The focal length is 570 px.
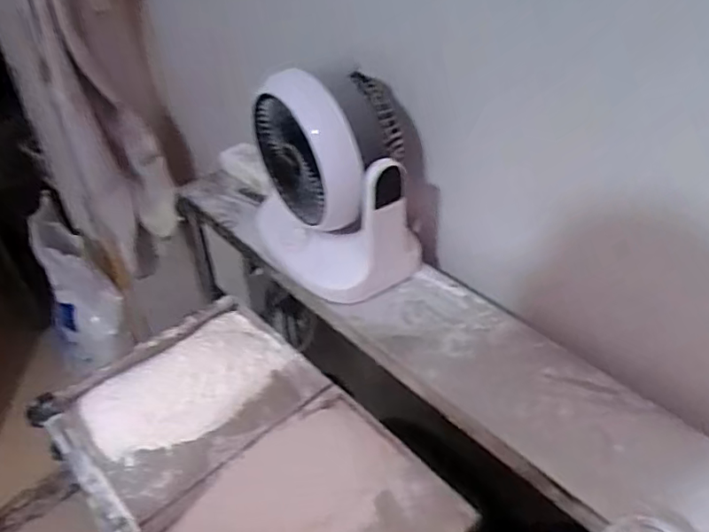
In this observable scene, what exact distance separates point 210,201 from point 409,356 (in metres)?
0.468

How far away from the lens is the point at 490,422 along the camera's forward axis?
62.3cm

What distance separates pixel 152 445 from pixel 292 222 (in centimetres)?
34.5

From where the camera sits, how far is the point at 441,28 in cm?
43.6

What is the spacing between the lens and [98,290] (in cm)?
150.6

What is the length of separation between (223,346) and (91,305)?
0.895m

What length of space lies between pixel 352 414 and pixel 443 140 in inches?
14.22

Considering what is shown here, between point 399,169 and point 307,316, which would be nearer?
point 399,169

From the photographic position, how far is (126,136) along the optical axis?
3.941 ft

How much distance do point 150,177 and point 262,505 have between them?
81.0cm

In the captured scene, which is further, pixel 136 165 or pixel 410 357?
pixel 136 165

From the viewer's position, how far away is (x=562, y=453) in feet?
2.049

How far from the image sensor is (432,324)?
2.415 ft

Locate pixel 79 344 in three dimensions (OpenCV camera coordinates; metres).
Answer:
(-0.772, 0.220, 1.606)

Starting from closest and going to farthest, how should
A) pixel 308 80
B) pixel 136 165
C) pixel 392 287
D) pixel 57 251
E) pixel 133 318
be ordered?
pixel 308 80, pixel 392 287, pixel 136 165, pixel 57 251, pixel 133 318

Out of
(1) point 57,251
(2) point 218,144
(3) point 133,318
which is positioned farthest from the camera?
(3) point 133,318

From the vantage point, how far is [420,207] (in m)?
0.837

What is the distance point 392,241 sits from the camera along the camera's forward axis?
2.535ft

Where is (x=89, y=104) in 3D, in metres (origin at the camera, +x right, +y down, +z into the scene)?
(-0.486, -0.296, 1.048)

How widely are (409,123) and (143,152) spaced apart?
2.410 feet

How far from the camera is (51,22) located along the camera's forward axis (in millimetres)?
961

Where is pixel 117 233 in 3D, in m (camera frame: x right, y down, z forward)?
(-0.539, -0.074, 1.303)
